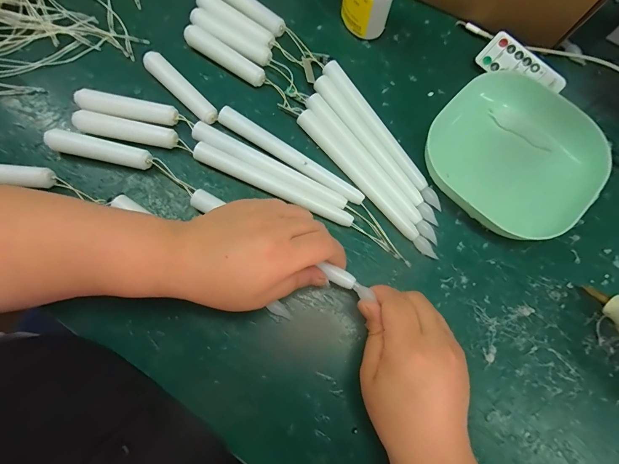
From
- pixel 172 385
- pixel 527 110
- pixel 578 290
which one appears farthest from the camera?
pixel 527 110

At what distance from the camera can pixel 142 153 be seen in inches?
11.60

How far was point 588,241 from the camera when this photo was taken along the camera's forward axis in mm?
305

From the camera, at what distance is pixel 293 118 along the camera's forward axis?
322 mm

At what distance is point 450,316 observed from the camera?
28.1 cm

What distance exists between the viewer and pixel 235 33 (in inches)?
12.87

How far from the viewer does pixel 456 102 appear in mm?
305

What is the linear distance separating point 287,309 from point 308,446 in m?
0.102

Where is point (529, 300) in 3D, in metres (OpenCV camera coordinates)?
(0.189, 0.059, 0.286)

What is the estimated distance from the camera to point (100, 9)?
35.5cm

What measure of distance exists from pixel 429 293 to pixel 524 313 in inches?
3.20

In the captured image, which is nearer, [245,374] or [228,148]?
[245,374]

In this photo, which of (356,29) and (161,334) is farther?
(356,29)

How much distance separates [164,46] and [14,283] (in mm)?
261

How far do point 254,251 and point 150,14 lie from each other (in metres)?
0.311

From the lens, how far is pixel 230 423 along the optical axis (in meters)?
0.254

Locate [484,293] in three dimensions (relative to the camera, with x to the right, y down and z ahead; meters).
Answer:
(0.151, 0.053, 0.286)

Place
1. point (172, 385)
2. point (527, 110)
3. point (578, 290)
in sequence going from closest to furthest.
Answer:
point (172, 385) < point (578, 290) < point (527, 110)

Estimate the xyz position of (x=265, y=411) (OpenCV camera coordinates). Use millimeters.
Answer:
(-34, 139, 257)

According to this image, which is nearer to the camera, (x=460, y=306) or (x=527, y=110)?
(x=460, y=306)

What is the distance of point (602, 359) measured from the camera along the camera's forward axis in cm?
27.6

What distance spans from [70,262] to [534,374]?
0.363m

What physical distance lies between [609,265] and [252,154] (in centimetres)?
33.9
